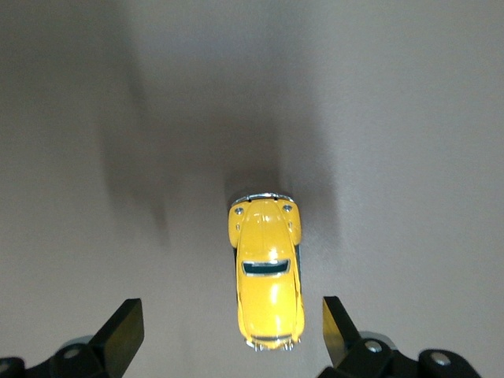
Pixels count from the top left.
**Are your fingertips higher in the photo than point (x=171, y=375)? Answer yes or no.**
yes

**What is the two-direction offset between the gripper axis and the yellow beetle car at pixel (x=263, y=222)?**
right by 1.6 centimeters and up by 4.1 centimeters

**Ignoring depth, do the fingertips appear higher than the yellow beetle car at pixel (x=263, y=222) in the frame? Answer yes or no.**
no

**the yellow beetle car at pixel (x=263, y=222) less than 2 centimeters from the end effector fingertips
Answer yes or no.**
no

